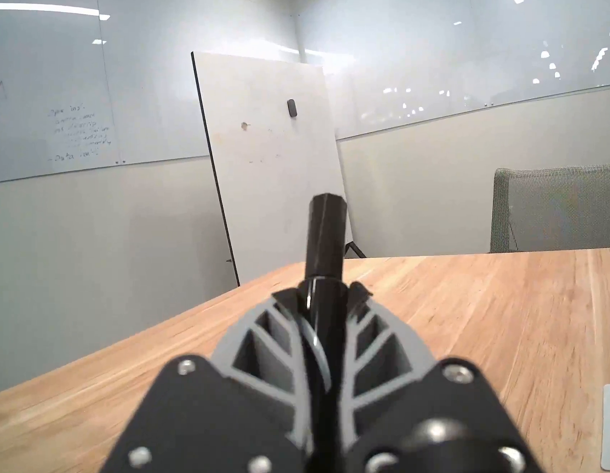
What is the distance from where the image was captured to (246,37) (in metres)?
2.544

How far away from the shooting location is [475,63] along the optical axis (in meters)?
2.086

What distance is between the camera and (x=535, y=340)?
421 mm

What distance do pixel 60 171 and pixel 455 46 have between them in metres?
2.512

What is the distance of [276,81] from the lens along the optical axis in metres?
2.385

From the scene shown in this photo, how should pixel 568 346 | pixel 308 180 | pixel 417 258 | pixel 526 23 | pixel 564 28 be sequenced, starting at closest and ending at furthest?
pixel 568 346, pixel 417 258, pixel 564 28, pixel 526 23, pixel 308 180

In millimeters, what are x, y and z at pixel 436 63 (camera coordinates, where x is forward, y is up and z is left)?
(2247, 1205, -917)

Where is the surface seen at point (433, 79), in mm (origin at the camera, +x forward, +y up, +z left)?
(2288, 1099, -907)

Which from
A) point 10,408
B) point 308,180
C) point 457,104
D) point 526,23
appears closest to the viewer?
point 10,408

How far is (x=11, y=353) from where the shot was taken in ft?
4.904

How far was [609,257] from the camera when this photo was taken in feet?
1.950

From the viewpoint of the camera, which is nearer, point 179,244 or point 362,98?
point 179,244

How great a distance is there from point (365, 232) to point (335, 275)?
291.2cm

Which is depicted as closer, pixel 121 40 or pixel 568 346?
pixel 568 346

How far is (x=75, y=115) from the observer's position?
171.3 cm

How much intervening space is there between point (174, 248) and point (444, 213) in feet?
6.126

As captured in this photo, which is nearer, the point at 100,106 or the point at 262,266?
the point at 100,106

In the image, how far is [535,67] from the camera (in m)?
1.860

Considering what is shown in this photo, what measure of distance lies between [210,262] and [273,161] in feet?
2.644

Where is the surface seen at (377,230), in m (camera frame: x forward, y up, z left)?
(2.913, 0.046, -0.604)

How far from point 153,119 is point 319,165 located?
1257 mm

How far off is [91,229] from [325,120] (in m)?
1.883

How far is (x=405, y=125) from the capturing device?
2.518m
